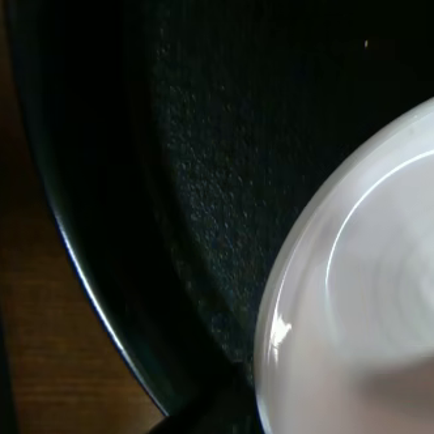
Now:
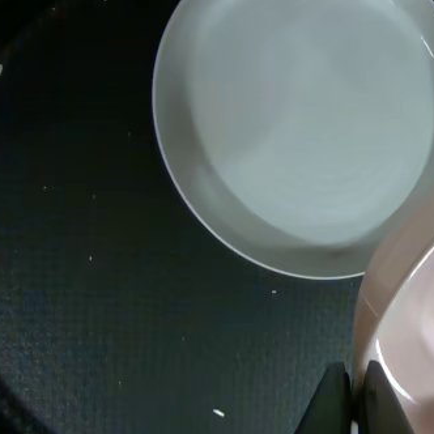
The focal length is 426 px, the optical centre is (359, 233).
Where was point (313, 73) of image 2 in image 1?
out of view
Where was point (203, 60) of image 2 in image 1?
out of view
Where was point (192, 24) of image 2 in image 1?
out of view
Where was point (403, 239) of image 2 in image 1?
moved
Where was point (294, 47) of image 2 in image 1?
out of view
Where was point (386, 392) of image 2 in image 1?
on the gripper
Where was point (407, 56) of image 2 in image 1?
out of view
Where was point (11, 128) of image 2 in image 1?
out of view
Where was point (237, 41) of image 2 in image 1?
out of view
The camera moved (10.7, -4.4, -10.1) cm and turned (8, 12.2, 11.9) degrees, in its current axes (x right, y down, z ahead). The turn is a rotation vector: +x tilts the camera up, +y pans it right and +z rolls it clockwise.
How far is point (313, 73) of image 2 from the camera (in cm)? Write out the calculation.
Match in image 1: out of view, so can't triangulate
Depth by eye ≈ 25.1 cm
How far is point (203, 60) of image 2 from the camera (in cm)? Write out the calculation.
Match in image 1: out of view, so can't triangulate
Depth by eye ≈ 22.7 cm
